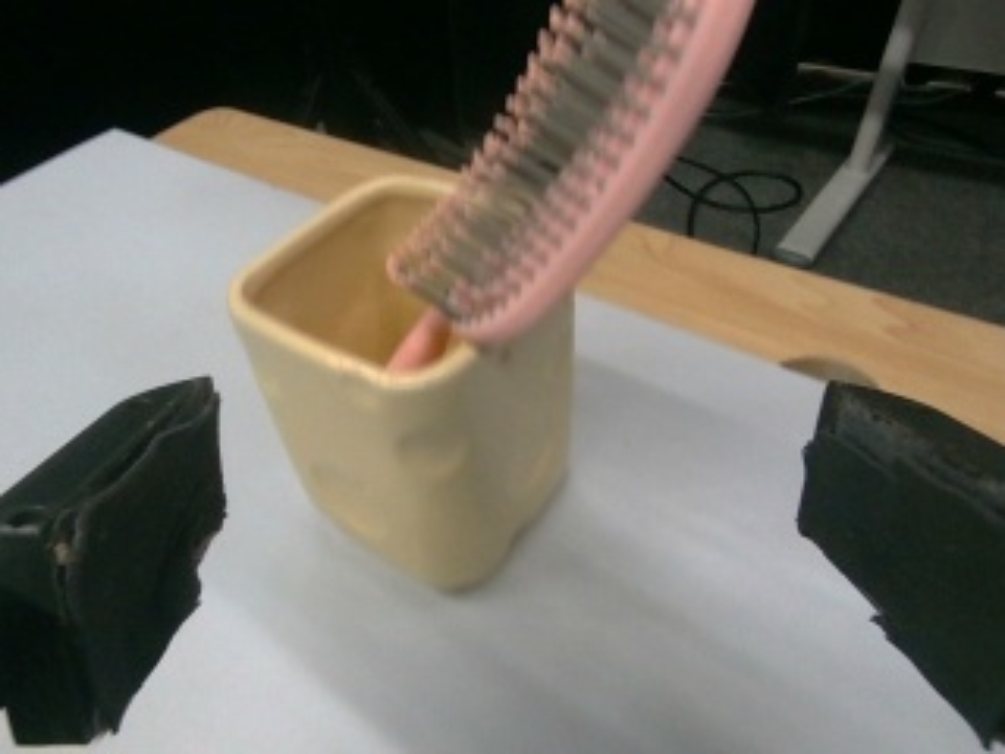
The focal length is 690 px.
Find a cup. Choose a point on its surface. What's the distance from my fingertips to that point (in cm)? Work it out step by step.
Where the fingertips would meet: pixel (495, 416), depth ≈ 11.2 cm
Cup: pixel (425, 447), depth ≈ 17.5 cm
Forward = object depth - fingertip depth = 17.5 - 11.2 = 6.3 cm
Right of the fingertips ≈ -1.3 cm
Down from the fingertips ≈ 1.2 cm
Distance = sqrt(forward^2 + right^2 + down^2) = sqrt(6.3^2 + (-1.3)^2 + 1.2^2) = 6.5 cm
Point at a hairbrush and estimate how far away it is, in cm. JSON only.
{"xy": [588, 133], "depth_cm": 12.4}
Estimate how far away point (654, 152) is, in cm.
10.9
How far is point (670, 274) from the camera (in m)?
0.375
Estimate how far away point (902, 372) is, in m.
0.308
